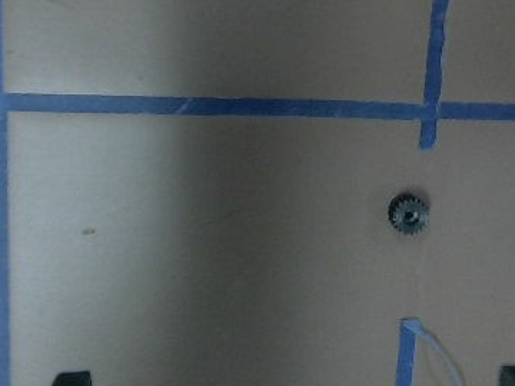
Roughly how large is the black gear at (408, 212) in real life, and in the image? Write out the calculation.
Physical span ≈ 2.3 cm
Opposite edges: (408, 193), (408, 233)
Span in the image = 233 - 193 = 40 px
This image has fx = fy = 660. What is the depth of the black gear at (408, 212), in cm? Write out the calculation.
Depth = focal length * physical span / span in the image = 660 * 2.3 / 40 = 37.9 cm
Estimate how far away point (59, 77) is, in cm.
36.9
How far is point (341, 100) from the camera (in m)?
0.374
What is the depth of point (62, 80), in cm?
36.9
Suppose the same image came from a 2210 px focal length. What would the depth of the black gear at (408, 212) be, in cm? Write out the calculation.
Depth = focal length * physical span / span in the image = 2210 * 2.3 / 40 = 127.1 cm
